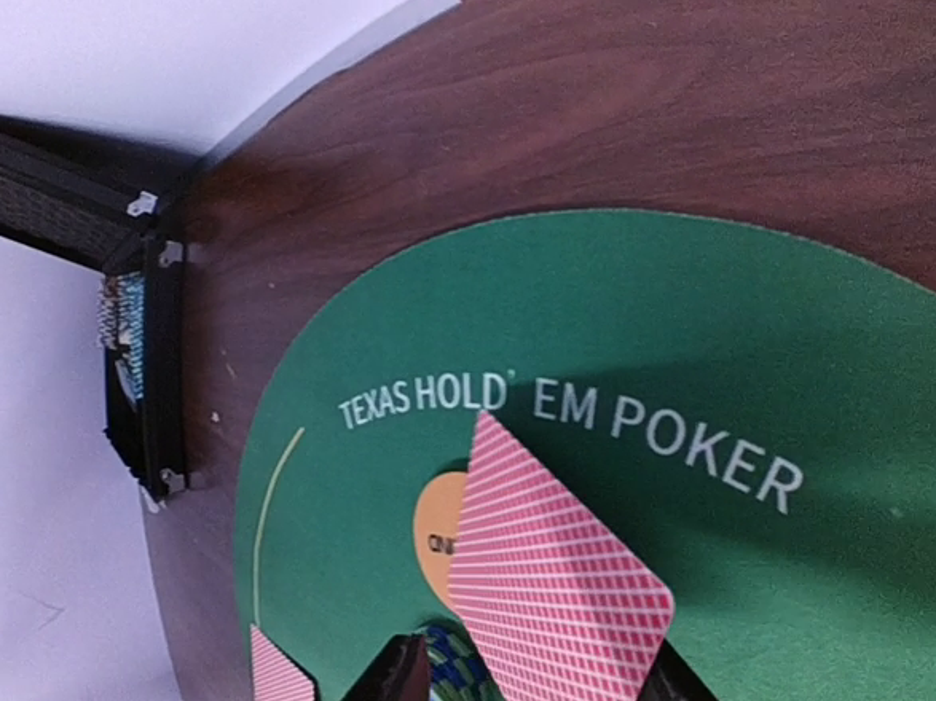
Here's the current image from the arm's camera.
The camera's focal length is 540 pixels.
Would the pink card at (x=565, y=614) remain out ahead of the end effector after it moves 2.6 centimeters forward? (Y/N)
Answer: N
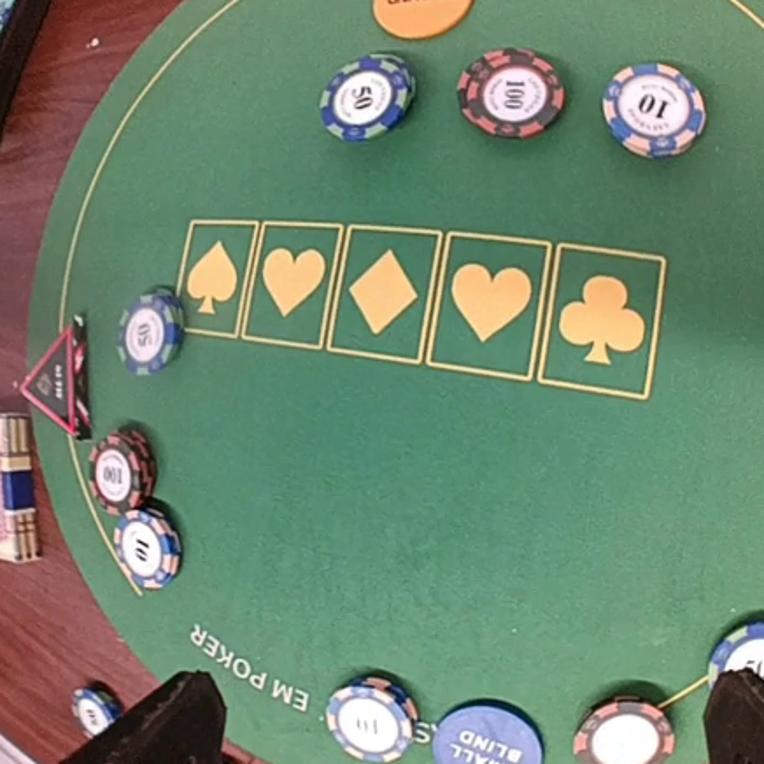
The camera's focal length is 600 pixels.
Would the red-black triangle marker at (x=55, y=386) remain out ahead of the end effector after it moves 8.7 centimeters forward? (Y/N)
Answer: Y
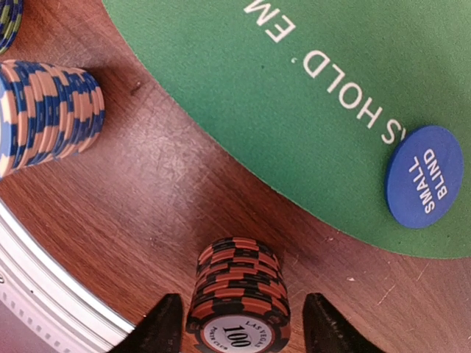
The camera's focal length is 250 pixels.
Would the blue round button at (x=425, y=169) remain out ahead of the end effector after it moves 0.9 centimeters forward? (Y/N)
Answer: Y
